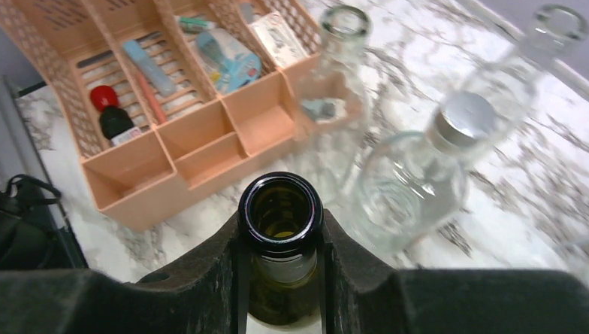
Query: Along the viewing direction, how far away is point (331, 195)?
a) 28.1 inches b) 5.1 inches c) 9.0 inches d) 15.9 inches
Result: d)
Query: Quick sanity check: point (276, 19) more than 30 inches out from the camera?
a) No b) Yes
Result: a)
Query: I'd like to know the distance between point (565, 153) and point (276, 19).
a) 33.7 inches b) 123.3 inches c) 64.5 inches d) 17.7 inches
Result: d)
Query: distance point (457, 247) and point (281, 305)
a) 12.3 inches b) 25.9 inches
Result: a)
Query: Next: point (348, 252) or point (565, 153), which is closer to the camera?
a) point (565, 153) b) point (348, 252)
Result: b)
Query: Answer this for the image: point (281, 305) closer to the camera than point (457, 247)?
a) Yes b) No
Result: a)
Query: I want to know how far point (192, 57) is from the camera.
a) 16.2 inches b) 32.5 inches
Result: a)
Query: Point (192, 57) is how far from point (331, 195)?
a) 15.5 inches b) 3.8 inches c) 9.7 inches d) 6.0 inches
Result: c)
